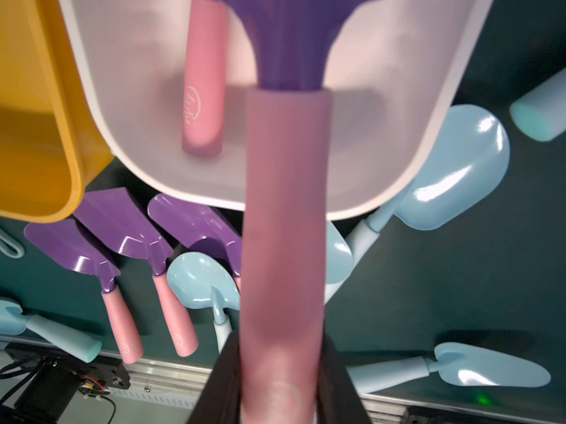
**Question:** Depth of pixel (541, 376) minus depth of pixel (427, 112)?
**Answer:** My estimate is 6.1 inches.

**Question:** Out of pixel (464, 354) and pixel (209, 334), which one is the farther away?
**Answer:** It would be pixel (209, 334).

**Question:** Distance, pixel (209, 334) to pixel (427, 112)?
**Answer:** That's roughly 12.8 inches.

